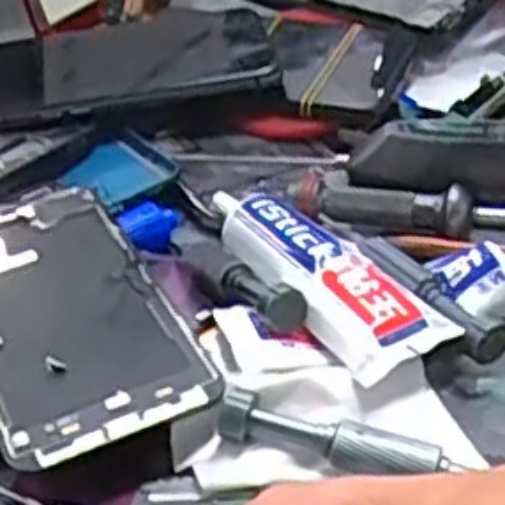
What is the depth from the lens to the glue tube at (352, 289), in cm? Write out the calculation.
Opposite edges: (215, 193), (421, 355)
True size across the line of sight ≈ 10.4 cm
Apparent size = √((421 - 215)² + (355 - 193)²) = 262 px
Focal length ≈ 1070 px
Depth = focal length × true size / apparent size = 1070 × 10.4 / 262 = 42.5 cm
